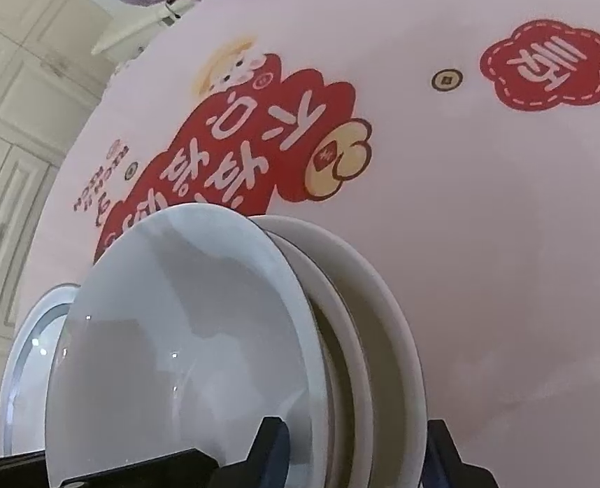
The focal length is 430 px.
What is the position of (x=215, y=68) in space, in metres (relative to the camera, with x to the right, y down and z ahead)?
(-0.074, -0.150, 0.344)

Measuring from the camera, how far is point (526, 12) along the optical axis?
20.4 cm

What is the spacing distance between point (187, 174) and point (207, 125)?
4.2cm

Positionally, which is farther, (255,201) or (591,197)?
(255,201)

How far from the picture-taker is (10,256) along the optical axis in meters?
1.605

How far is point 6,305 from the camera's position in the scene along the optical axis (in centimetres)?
159.6

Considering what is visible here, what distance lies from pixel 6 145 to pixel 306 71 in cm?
184.0

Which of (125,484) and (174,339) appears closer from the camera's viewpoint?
(125,484)

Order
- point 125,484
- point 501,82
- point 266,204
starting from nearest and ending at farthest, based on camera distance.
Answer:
point 125,484 → point 501,82 → point 266,204

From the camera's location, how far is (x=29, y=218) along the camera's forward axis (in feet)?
5.473

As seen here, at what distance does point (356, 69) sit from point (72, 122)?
195.5 cm

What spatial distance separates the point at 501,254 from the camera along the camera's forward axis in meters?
0.160

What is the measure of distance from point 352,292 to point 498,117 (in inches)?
5.25

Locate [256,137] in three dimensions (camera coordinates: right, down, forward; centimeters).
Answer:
(-2.9, -6.9, 27.2)

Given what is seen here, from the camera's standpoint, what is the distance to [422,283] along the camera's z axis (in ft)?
0.570

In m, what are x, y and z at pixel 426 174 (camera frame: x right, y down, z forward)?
(0.058, -0.033, 0.194)

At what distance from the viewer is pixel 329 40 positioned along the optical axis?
0.278 meters

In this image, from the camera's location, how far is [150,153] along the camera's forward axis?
342 millimetres

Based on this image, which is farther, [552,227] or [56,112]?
[56,112]

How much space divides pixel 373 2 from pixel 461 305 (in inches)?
9.12

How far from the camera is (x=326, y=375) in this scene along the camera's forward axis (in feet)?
0.293

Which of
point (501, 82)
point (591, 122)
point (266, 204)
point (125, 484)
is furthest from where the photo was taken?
point (266, 204)

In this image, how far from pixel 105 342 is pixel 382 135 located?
6.39 inches
